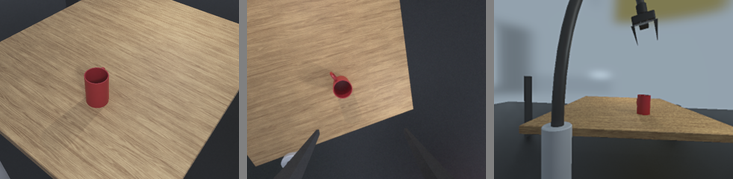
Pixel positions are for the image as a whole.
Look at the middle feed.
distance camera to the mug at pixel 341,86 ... 489 millimeters.
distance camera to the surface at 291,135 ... 487 millimeters.
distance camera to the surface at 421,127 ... 1749 millimeters.
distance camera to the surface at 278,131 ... 467 millimeters.
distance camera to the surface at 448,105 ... 1781 millimeters.
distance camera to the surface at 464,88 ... 1778 millimeters.
